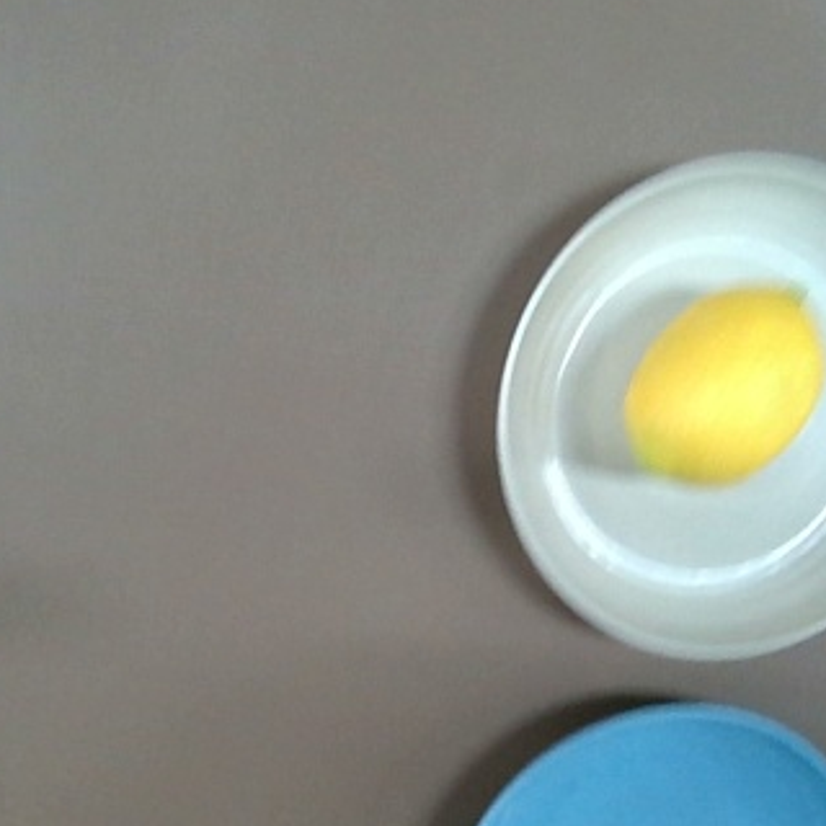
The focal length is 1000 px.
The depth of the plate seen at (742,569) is 42.6cm.
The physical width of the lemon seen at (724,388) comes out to 8.1cm.
